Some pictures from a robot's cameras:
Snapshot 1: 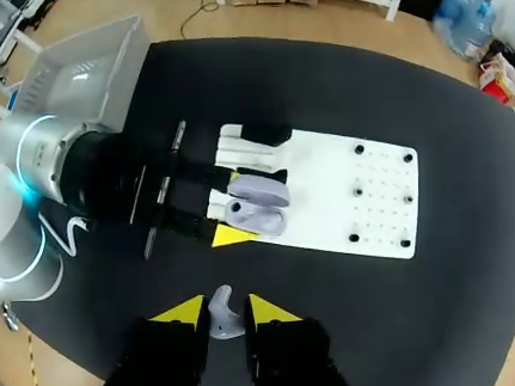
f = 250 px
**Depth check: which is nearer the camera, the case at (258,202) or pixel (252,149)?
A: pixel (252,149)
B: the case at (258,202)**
B

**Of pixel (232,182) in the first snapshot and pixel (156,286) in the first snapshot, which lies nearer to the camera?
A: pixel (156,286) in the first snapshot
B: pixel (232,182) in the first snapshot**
B

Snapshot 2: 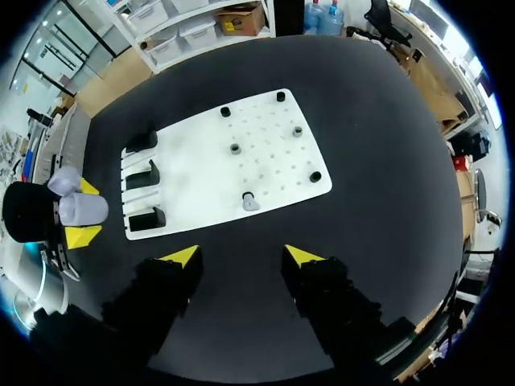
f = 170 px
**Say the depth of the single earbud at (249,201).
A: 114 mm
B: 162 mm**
B

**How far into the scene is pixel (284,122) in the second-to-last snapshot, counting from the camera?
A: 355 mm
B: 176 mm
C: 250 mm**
A

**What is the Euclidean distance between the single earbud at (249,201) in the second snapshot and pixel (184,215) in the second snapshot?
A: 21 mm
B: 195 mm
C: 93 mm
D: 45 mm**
C

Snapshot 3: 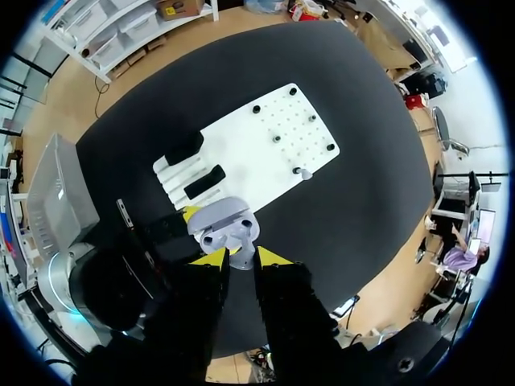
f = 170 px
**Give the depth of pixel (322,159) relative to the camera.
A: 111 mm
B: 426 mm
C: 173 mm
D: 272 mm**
D

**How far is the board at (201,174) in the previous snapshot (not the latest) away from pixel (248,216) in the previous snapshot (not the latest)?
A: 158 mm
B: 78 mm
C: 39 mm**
B

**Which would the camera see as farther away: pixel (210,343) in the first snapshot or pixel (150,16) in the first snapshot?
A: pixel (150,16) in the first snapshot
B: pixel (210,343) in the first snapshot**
A

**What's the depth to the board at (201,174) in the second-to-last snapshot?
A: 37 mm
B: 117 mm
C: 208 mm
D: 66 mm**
C

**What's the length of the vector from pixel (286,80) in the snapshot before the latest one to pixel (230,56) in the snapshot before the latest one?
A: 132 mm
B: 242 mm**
A

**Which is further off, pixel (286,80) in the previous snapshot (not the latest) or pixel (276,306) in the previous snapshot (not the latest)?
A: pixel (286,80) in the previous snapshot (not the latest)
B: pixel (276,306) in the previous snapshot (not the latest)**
A

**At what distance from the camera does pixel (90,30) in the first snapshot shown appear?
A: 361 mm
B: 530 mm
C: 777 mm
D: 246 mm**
A

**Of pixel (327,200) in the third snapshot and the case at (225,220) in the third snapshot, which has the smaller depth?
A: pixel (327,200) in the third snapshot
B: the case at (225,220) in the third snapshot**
B

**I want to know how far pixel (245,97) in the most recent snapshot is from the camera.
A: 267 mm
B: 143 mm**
A

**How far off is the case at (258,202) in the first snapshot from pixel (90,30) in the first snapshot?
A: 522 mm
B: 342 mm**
A

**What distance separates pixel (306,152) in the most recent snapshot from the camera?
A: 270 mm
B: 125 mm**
A

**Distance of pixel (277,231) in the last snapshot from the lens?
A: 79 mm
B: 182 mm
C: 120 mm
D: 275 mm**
D

